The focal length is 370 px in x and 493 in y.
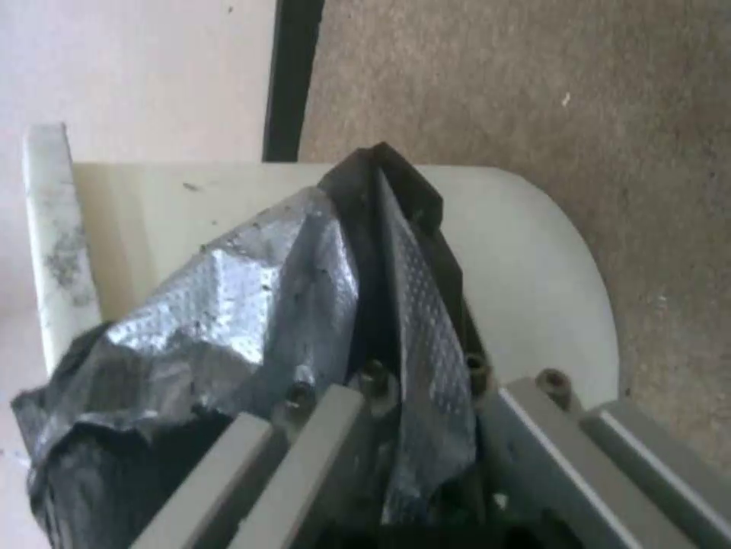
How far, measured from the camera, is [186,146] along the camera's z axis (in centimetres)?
43.9

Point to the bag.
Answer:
(251, 298)

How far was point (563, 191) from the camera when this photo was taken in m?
0.252
